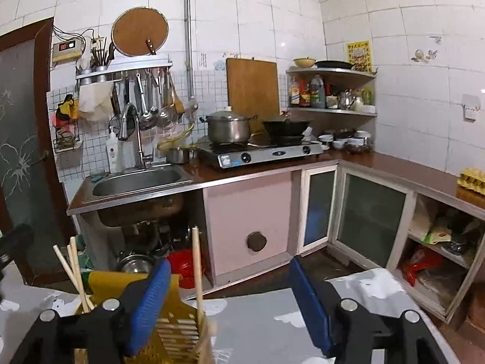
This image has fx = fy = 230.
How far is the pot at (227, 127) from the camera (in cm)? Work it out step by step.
True size ≈ 17.7 cm
Opposite edges: (228, 110), (228, 143)
Size in the image = 143 - 110 = 33 px
Depth = focal length × true size / size in the image = 230 × 17.7 / 33 = 123.4 cm
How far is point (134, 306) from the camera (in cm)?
7.7
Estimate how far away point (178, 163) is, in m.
1.38
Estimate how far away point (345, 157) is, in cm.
141.5
